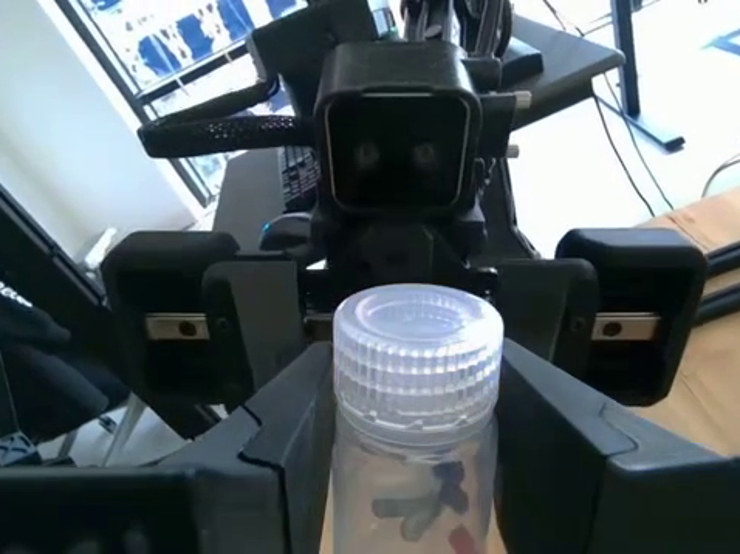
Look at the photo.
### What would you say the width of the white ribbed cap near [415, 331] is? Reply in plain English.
28 millimetres or so.

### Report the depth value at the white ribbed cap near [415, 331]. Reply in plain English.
Estimated at 86 millimetres.

